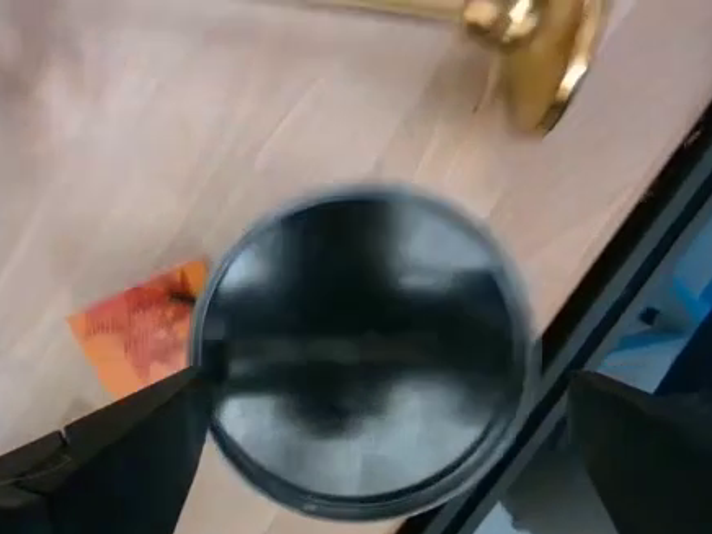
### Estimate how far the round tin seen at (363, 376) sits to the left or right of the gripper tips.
0.4 centimetres left or so.

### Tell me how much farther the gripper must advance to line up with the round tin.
1.1 centimetres.

